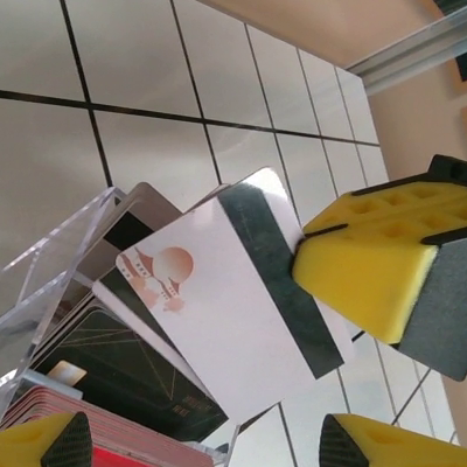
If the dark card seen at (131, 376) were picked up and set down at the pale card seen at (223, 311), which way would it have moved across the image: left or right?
Right
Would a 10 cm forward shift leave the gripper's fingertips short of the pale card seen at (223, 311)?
No
